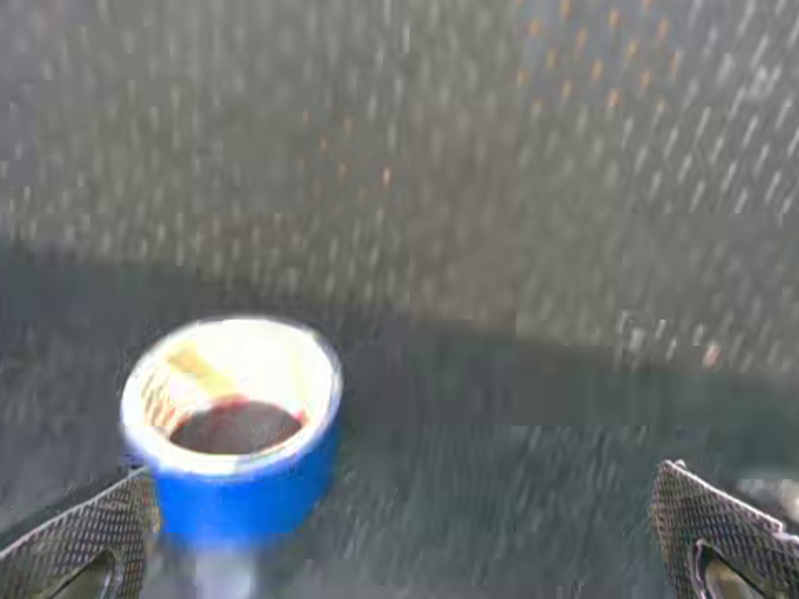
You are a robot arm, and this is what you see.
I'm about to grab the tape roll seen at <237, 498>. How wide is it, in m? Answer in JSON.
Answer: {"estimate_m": 0.080}
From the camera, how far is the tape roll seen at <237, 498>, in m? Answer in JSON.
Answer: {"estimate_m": 0.204}
